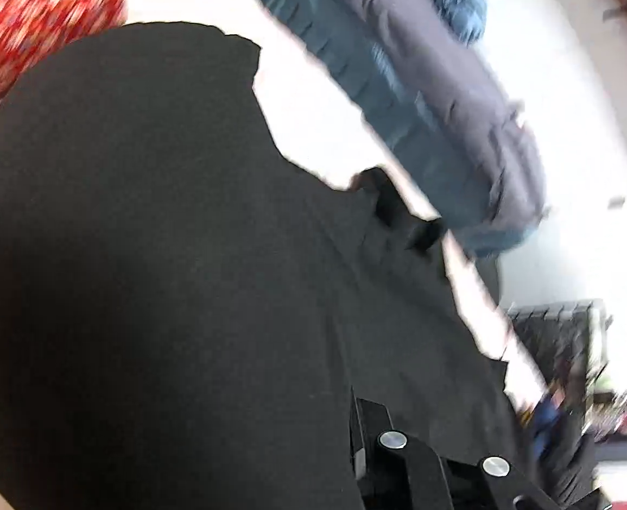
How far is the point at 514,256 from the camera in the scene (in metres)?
1.419

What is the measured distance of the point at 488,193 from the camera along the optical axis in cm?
73.0

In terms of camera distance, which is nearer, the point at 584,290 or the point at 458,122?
the point at 458,122

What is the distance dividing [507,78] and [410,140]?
814 mm

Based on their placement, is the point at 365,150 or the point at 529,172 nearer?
the point at 365,150

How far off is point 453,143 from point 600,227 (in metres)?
0.984

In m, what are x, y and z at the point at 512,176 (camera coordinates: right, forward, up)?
(0.492, 0.711, 0.209)

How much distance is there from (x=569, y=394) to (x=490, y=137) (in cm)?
93.8

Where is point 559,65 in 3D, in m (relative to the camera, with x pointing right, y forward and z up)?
(0.989, 0.923, 0.820)

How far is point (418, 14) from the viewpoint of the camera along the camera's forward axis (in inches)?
29.69

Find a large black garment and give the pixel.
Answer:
(151,272)

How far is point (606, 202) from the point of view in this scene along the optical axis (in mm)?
1003

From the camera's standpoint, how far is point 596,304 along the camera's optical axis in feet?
3.600

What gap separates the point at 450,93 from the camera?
70.0 centimetres

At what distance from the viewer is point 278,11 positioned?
861mm

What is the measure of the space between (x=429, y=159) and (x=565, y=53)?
955 mm

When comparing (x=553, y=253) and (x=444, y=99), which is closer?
(x=444, y=99)

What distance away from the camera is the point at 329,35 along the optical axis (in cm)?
79.7
